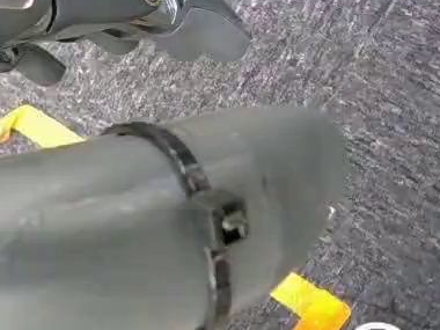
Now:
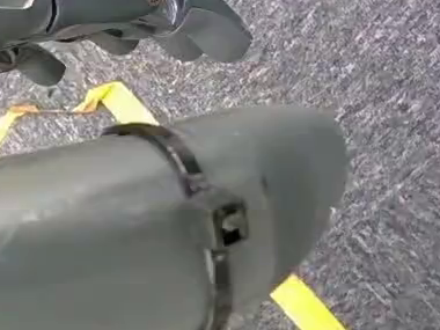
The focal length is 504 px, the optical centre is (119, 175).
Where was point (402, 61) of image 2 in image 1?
[280, 22]
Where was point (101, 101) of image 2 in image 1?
[13, 128]
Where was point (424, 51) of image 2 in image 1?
[295, 9]
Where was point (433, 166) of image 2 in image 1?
[331, 107]
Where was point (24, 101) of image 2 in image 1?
out of view
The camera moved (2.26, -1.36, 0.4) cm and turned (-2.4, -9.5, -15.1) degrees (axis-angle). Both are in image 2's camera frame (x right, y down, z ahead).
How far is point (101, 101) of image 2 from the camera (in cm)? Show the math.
Same point in image 1: (13, 128)
Lens distortion: small
Without the rotation = (13, 128) rotated by (2.4, 9.5, 15.1) degrees = (115, 93)
Parallax in x = 115 - 101 = 14 px
Pixels from centre = 115 - 119 = -4 px
Depth = (focal length · move right - pixels from centre · move ahead) / parallax = (504 · 2.26 - (-4) · 0.4) / 14 = (1139.04 - (-1.6)) / 14 = 1140.64 / 14 = 81.5 cm
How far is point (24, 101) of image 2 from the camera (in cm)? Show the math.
Same point in image 1: out of view, so can't triangulate
Depth by eye ≈ 89.9 cm
